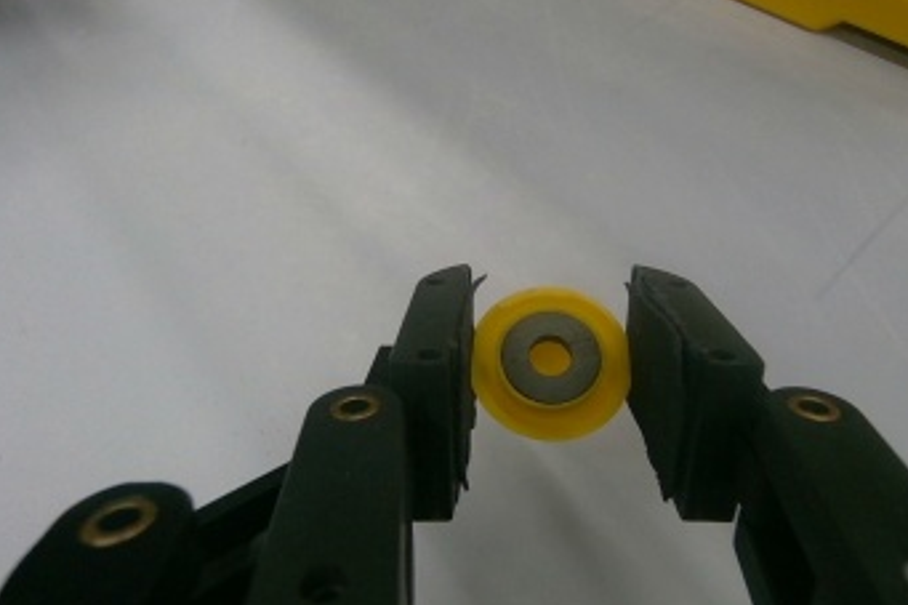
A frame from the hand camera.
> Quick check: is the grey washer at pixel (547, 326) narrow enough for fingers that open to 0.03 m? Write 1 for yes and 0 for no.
1
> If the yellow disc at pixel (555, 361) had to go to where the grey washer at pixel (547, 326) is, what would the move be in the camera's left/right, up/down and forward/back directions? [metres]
Left by 0.001 m / up by 0.005 m / back by 0.001 m.
